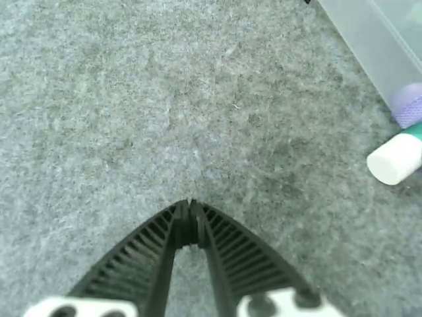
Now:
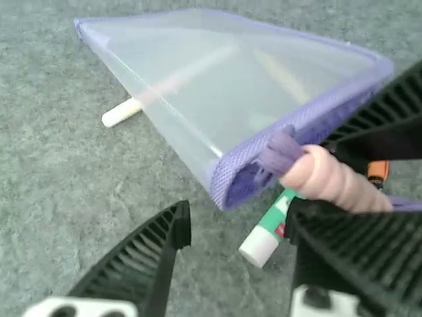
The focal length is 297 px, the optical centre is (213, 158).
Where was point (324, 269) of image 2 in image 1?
on the gripper
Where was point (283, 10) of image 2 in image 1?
out of view
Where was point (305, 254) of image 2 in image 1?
on the gripper
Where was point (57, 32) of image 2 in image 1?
out of view
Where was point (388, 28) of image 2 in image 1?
out of view
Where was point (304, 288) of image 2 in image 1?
on the gripper
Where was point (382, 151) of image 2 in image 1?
out of view
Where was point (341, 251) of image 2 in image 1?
on the gripper
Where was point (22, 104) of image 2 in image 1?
out of view
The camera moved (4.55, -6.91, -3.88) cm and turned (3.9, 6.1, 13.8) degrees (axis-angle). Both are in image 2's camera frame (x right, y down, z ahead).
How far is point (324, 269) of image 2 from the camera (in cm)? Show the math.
Match in image 1: it moves with the camera, so can't triangulate
Depth by eye: about 8.7 cm
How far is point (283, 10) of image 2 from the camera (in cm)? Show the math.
Match in image 1: out of view, so can't triangulate
Depth by eye: about 28.0 cm
